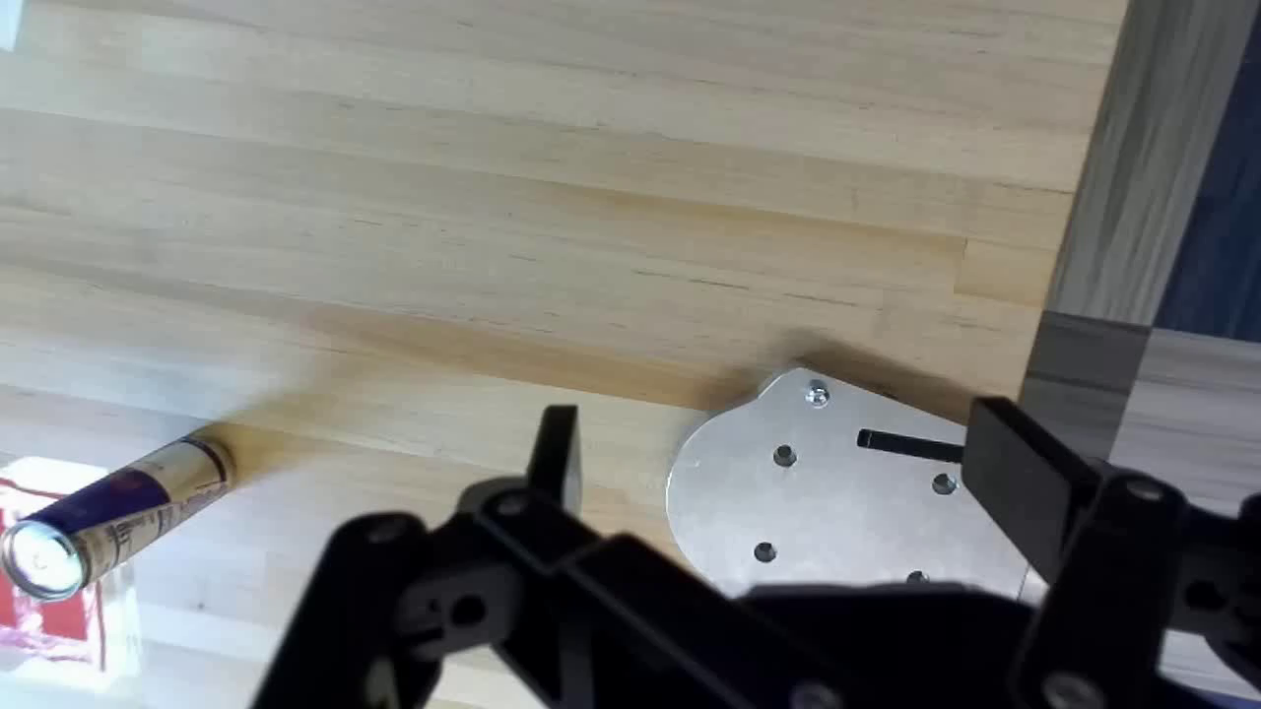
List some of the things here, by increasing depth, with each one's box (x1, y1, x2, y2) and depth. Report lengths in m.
- purple and beige can: [0, 437, 235, 601]; 0.409 m
- silver metal plate: [667, 368, 1029, 598]; 0.466 m
- red clear plastic package: [0, 458, 141, 707]; 0.597 m

